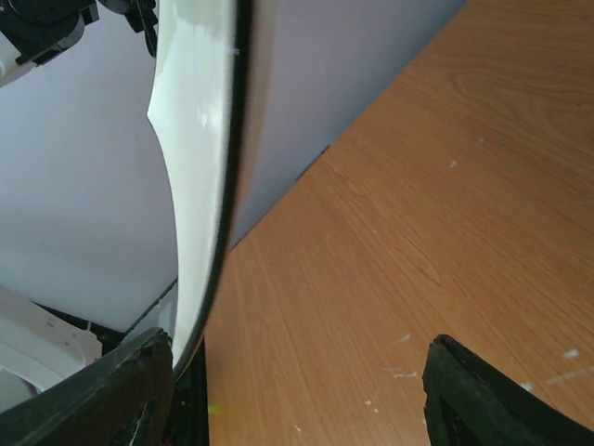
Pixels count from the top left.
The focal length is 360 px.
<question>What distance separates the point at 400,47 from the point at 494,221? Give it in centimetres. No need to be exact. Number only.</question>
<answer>40</answer>
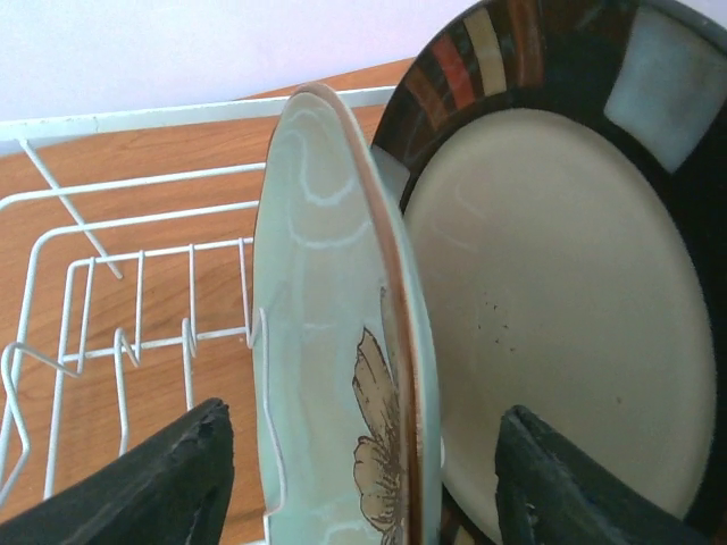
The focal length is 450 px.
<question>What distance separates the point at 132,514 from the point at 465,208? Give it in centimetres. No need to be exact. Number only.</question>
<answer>16</answer>
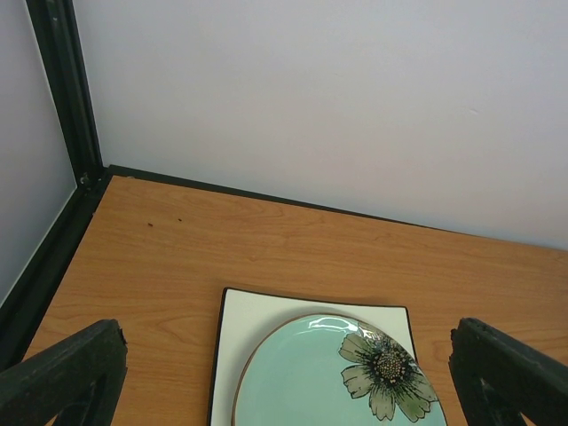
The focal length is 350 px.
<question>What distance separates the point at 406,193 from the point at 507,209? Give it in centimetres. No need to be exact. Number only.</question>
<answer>17</answer>
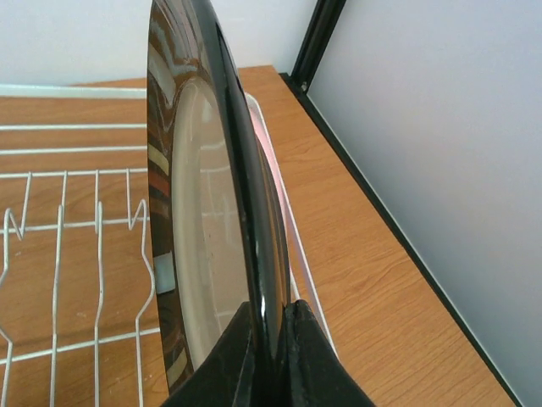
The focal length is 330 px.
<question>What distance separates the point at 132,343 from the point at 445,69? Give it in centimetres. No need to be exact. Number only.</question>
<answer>44</answer>
